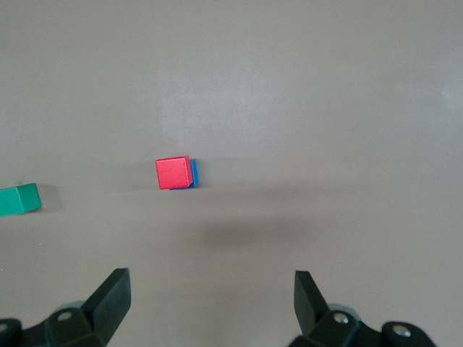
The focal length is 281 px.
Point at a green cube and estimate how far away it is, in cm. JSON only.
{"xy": [20, 200], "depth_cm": 50.6}
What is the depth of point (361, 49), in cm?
52.4
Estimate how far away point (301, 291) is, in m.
0.133
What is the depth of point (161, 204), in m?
0.558
